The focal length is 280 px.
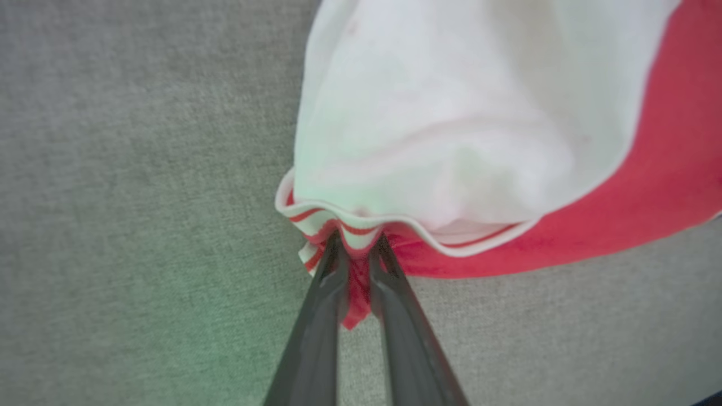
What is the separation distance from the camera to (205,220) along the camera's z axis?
0.352ft

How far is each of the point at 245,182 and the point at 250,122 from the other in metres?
0.023

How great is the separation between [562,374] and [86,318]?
23.8 centimetres

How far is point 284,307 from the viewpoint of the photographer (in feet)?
0.381

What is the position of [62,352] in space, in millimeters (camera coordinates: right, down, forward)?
(-120, 64, 104)

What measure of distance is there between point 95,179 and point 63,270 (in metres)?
0.038

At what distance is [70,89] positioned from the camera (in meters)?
0.096

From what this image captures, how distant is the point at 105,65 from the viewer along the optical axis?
97 mm

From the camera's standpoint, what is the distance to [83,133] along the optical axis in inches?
3.87

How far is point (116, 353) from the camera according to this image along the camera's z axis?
10.7 cm

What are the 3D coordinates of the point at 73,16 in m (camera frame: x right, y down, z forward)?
(-0.100, -0.063, 0.090)

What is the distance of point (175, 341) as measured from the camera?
0.110 metres

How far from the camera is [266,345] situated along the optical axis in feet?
0.384

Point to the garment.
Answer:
(451, 113)

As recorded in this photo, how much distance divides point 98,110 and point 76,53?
21mm
